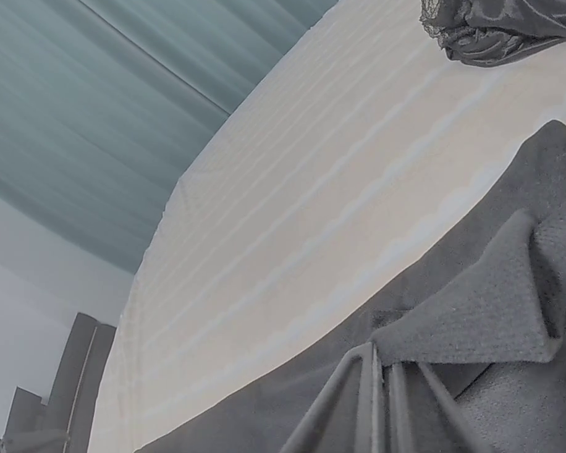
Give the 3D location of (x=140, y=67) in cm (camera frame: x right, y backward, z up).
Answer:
(-73.7, -146.4, 74.1)

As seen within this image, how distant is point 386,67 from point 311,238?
9.80 inches

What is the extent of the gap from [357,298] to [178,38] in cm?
156.5

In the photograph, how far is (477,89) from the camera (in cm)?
21.9

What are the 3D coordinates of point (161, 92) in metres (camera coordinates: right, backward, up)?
(-0.643, -1.558, 0.650)

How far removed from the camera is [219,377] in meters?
0.358

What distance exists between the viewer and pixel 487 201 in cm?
16.3

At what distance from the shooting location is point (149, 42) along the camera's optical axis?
138.3 cm

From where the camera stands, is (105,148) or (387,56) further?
(105,148)

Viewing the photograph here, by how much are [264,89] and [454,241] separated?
102.8cm

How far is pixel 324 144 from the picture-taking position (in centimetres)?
41.5

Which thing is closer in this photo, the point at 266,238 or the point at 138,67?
the point at 266,238

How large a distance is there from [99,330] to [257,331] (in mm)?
2269

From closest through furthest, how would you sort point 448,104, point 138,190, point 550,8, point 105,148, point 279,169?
1. point 550,8
2. point 448,104
3. point 279,169
4. point 105,148
5. point 138,190

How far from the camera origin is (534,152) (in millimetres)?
142

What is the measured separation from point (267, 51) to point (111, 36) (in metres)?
0.774

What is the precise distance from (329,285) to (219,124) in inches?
61.85

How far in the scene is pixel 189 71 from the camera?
58.41 inches

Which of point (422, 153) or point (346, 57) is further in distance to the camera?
point (346, 57)

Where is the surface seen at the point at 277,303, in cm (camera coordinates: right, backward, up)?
(-0.7, -32.7, -7.6)

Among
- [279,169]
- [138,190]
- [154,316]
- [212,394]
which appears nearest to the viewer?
[212,394]

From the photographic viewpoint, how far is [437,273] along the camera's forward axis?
0.172 m

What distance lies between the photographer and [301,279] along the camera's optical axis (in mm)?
309
